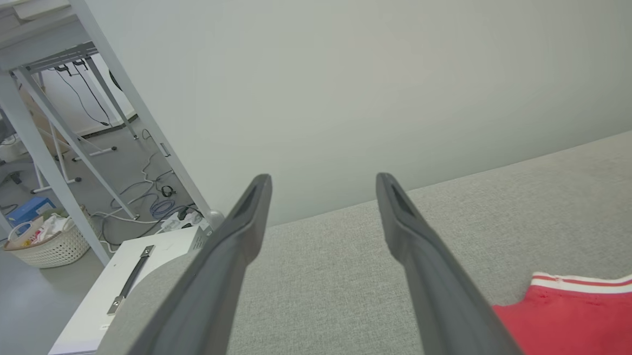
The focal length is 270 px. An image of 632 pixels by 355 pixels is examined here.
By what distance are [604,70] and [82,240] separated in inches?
68.95

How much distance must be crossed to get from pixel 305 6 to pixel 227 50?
0.156 meters

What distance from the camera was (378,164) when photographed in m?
0.613

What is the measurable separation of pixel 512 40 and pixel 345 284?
516 millimetres

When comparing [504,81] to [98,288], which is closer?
[504,81]

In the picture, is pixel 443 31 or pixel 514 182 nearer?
pixel 514 182

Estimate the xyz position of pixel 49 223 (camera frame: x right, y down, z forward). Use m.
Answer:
(-1.089, 0.189, 1.024)

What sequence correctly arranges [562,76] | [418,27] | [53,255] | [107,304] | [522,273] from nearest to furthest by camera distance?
[522,273]
[418,27]
[562,76]
[107,304]
[53,255]

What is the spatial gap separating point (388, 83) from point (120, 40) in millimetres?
491

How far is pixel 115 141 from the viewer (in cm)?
224.2

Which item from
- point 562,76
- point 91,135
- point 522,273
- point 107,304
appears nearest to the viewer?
point 522,273

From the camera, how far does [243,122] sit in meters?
0.541

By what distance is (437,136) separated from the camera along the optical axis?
573 mm

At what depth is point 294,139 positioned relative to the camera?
568mm

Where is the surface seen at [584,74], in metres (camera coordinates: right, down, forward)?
(0.537, -0.205, 0.498)

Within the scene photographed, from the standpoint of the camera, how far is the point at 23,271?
1.121 meters

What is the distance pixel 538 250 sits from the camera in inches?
10.75

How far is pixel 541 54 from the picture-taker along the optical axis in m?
0.473

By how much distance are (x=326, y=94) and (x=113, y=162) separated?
2.075m

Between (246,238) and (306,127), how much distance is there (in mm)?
490

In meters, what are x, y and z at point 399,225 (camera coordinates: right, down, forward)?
(0.025, 0.014, 0.079)

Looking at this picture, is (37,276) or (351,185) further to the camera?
(37,276)

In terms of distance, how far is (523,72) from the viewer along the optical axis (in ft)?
1.620
